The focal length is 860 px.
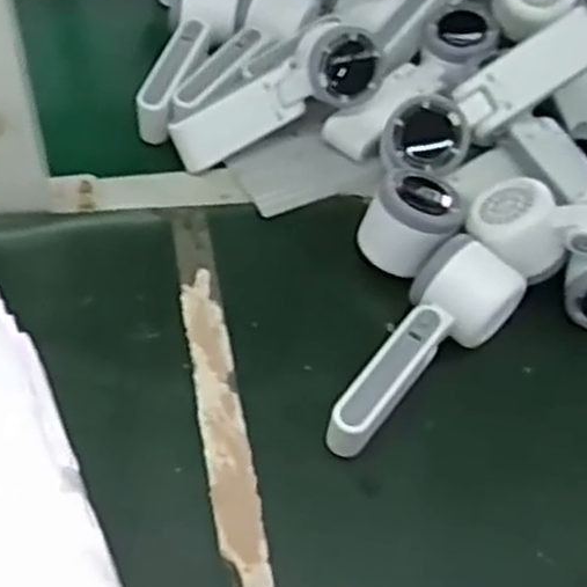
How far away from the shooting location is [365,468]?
1.699 ft

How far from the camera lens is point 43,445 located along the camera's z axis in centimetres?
46.7

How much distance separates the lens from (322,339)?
566mm

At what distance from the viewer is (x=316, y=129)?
0.679 metres

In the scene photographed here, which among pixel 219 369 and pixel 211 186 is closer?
pixel 219 369

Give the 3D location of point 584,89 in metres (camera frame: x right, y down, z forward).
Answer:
(0.207, -0.145, 0.645)

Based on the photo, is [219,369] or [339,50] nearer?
[219,369]

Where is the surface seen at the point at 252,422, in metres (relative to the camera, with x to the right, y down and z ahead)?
(-0.026, 0.081, 0.533)

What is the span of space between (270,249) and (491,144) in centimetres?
19.1

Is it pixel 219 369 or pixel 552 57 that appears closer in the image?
pixel 219 369

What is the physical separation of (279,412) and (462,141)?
231 millimetres

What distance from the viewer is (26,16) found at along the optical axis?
1204 millimetres

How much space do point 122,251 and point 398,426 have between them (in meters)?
0.223

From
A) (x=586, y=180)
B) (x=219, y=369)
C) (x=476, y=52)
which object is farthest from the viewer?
(x=476, y=52)

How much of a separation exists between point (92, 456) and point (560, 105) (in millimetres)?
416

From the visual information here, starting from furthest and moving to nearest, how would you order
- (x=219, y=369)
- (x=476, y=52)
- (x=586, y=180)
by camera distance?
(x=476, y=52) > (x=586, y=180) > (x=219, y=369)

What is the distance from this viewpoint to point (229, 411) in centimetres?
53.3

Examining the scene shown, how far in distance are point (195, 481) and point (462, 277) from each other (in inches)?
8.20

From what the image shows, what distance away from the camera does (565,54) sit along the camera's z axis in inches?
24.31

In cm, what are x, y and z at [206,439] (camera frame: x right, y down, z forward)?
(-5.3, 8.9, 51.9)

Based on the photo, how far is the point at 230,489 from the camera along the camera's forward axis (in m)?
0.503

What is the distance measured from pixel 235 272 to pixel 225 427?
121 mm

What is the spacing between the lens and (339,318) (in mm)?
572
